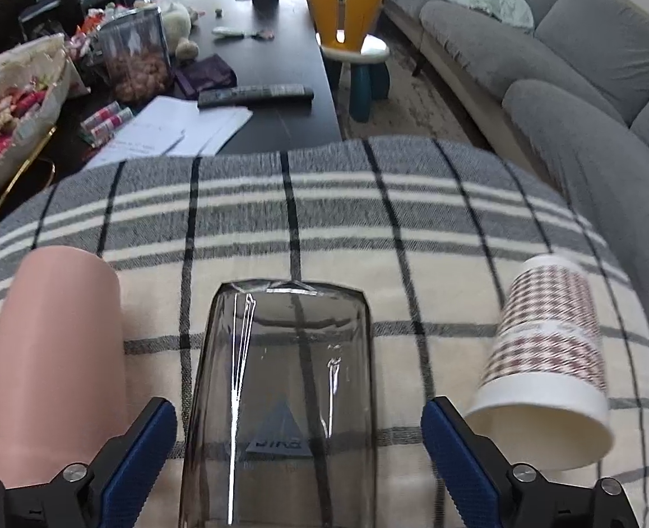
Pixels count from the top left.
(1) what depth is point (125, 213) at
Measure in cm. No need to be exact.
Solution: ~20 cm
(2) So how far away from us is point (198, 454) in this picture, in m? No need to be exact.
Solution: ~0.13 m
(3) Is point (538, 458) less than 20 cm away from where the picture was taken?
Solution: yes
